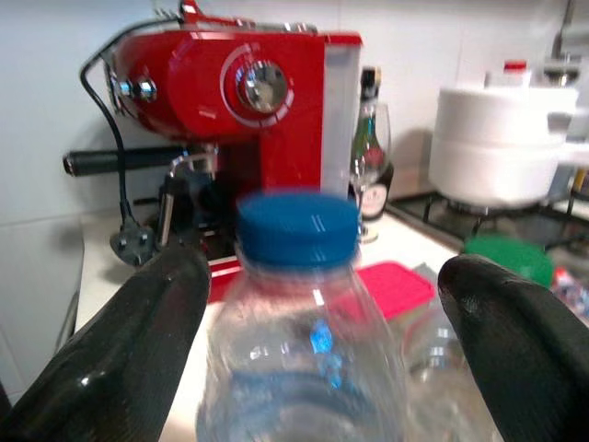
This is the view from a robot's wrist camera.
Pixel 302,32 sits 36.8 cm from the camera.
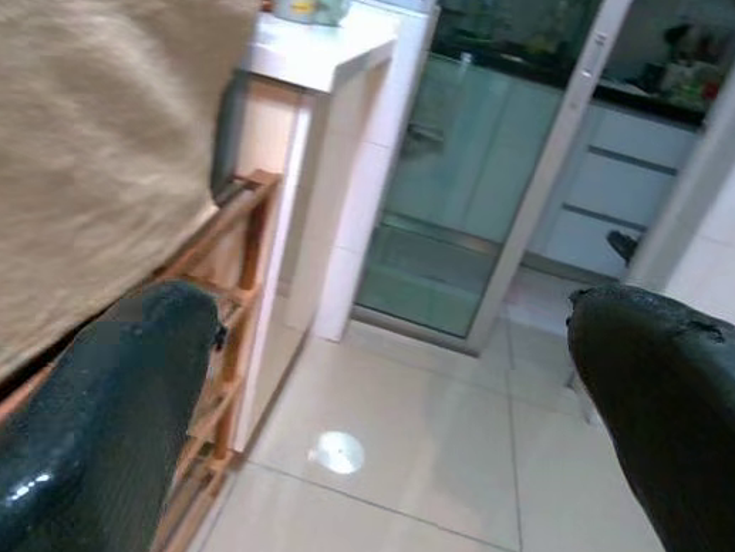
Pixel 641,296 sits 8.9 cm from the camera.
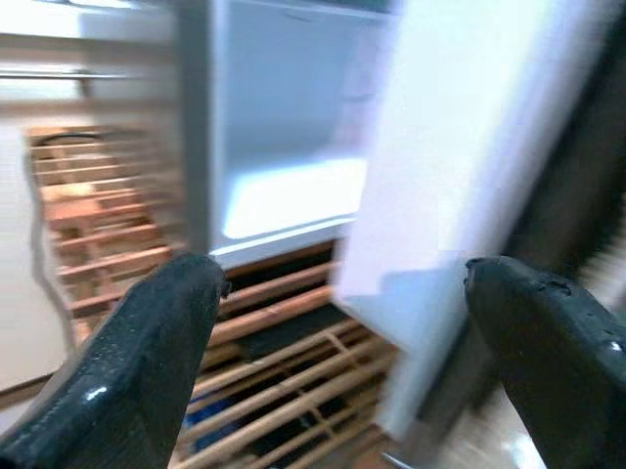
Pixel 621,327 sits 6.5 cm from the camera.
